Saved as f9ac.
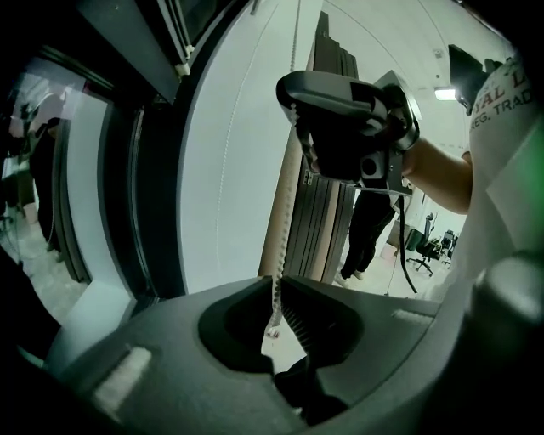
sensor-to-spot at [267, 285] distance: 88 millimetres
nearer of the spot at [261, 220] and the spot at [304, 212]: the spot at [261, 220]
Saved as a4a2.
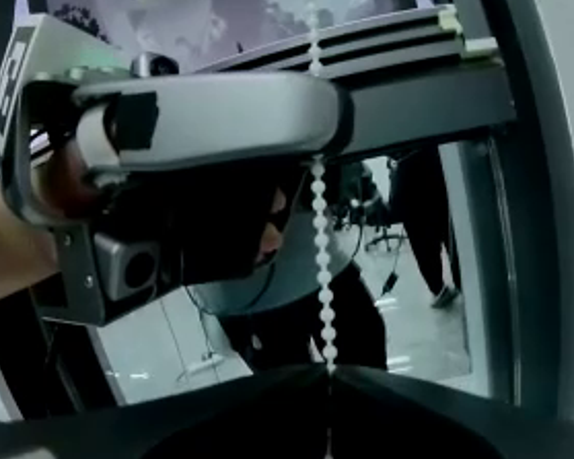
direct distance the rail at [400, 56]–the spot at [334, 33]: 73 millimetres
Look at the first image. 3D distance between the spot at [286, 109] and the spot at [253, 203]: 238 millimetres
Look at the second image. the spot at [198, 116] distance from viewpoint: 95 millimetres
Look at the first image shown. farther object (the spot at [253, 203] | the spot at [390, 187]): the spot at [253, 203]
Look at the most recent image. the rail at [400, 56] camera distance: 262 millimetres
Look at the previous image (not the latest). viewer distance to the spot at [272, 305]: 93 millimetres
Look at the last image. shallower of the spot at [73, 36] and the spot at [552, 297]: the spot at [73, 36]
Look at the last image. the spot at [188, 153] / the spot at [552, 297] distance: 377 millimetres
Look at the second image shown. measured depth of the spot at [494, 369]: 447 millimetres
